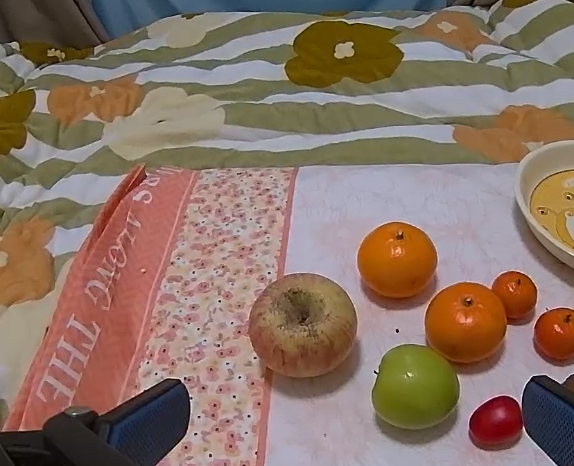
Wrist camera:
What depth would a depth sensor at the camera report for point (475, 199)? Reply in plain English.
The distance from the camera to point (475, 199) is 47.5 cm.
How far away from the viewer does point (257, 104) sit? Reply in plain English.
In camera coordinates, point (257, 104) has a depth of 97.9 cm.
Tell me how far into the scene point (493, 126) sits, measured from the camera. Reply in plain English.
The camera is separated from point (493, 126) by 88.2 cm.
Verify: point (272, 311) has smaller depth from the camera than point (12, 6). Write 1 for yes and 0 for no.
1
